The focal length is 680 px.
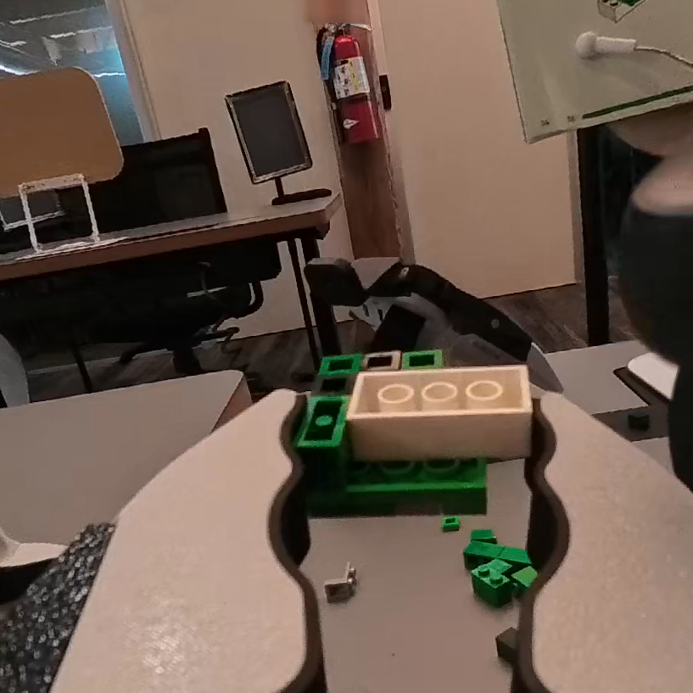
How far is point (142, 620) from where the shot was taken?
77 mm

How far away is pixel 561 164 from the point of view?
3.752m

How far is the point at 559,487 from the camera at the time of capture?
9.6 cm

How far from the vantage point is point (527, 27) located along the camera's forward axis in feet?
1.115

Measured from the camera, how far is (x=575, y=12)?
336 mm

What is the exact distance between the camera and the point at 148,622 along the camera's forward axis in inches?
3.02

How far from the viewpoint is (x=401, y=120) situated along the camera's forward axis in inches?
146.35
